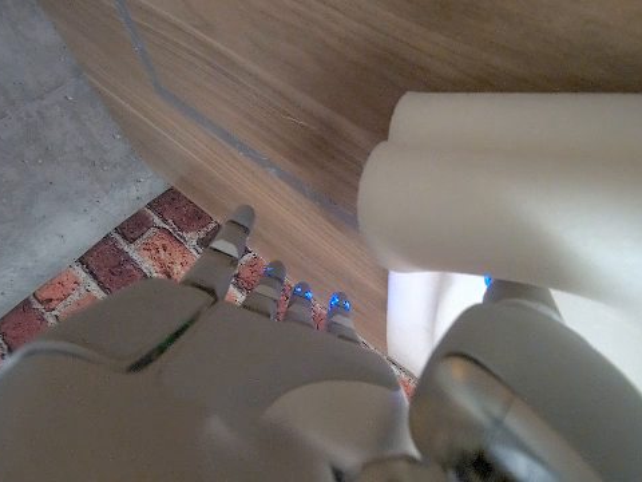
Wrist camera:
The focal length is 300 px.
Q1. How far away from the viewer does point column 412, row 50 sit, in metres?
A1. Roughly 0.131 m.

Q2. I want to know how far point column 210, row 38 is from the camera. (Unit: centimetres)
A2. Roughly 21.6 cm.

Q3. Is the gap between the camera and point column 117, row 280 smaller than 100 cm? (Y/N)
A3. Y.

